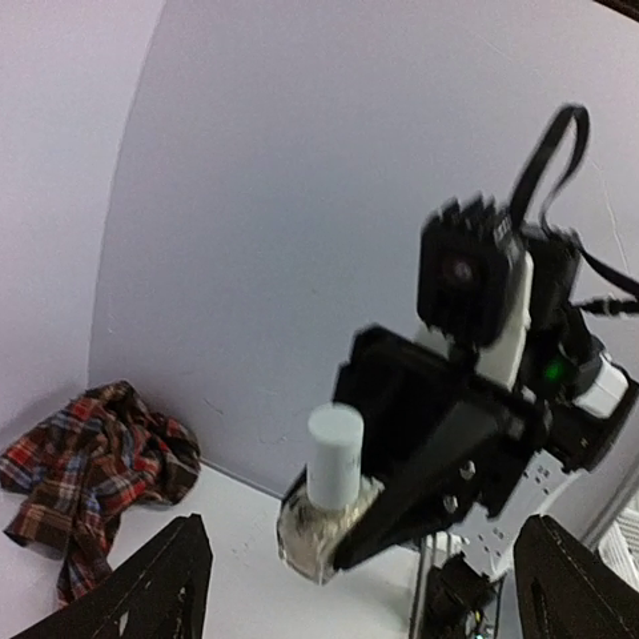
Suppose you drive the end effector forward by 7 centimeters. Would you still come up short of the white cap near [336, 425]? no
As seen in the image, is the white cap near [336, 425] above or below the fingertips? above
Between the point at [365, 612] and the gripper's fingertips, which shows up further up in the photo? the gripper's fingertips
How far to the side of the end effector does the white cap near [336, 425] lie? left: 0.9 centimeters
